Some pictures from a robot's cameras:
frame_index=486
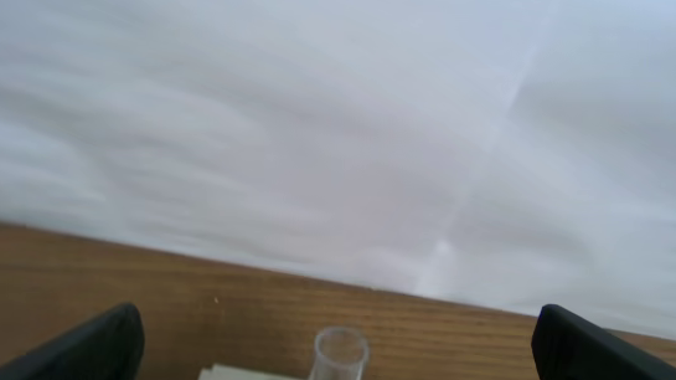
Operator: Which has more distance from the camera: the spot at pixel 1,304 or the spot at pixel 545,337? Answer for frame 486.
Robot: spot at pixel 1,304
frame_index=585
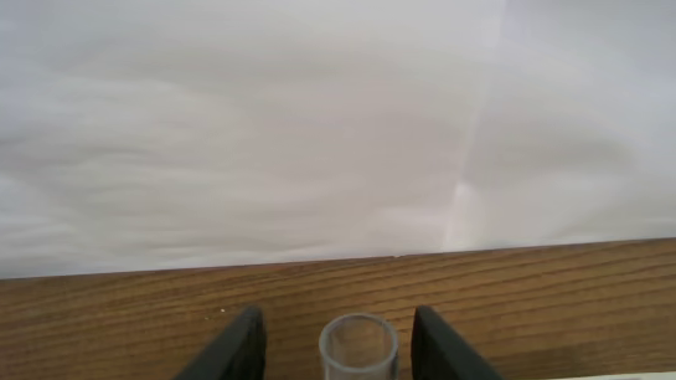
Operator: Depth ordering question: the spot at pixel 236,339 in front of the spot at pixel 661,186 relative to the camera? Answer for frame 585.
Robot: yes
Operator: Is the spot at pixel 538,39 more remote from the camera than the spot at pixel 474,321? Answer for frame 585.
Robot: no
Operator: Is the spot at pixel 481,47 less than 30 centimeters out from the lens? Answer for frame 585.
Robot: yes
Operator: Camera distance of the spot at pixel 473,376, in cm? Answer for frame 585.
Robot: 6.1
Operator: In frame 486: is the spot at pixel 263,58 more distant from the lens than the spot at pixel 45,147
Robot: no
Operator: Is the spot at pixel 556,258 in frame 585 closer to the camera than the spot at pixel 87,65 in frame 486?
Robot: no
